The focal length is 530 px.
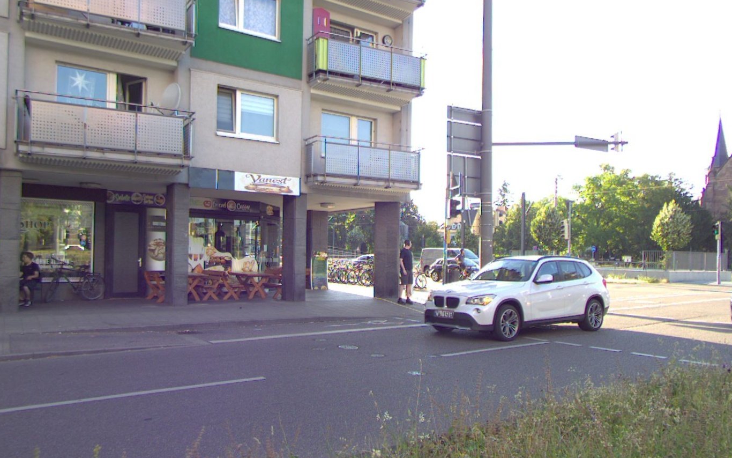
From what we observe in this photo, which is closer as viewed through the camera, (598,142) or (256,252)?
(256,252)

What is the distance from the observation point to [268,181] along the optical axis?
48.6 ft

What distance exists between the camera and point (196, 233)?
57.1 feet

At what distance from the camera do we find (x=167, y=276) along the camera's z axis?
1331 cm

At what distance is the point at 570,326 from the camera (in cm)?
1128

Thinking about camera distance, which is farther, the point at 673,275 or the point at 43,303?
the point at 673,275

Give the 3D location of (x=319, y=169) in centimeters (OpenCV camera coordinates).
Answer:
(-148, -177, 1640)

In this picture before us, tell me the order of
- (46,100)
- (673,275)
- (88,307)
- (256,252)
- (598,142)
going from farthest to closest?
1. (673,275)
2. (598,142)
3. (256,252)
4. (88,307)
5. (46,100)

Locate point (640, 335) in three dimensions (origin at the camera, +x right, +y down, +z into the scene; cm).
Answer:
(497, 188, 997)

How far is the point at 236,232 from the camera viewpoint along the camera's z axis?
21431mm

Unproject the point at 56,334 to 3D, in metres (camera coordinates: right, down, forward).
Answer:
(-5.39, 1.76, 8.75)

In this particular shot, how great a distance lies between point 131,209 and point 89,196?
1185 millimetres

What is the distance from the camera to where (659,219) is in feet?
185

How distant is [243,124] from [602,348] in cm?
1052

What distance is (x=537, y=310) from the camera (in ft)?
34.2

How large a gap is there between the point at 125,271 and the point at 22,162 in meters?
4.73

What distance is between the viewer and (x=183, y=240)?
643 inches

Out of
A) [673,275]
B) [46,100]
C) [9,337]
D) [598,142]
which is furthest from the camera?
[673,275]

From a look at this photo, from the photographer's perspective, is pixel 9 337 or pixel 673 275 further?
pixel 673 275

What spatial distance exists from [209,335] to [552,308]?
668 centimetres

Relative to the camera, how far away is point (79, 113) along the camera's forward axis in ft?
37.0

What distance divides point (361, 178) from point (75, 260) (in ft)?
28.2

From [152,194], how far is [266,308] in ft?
19.2
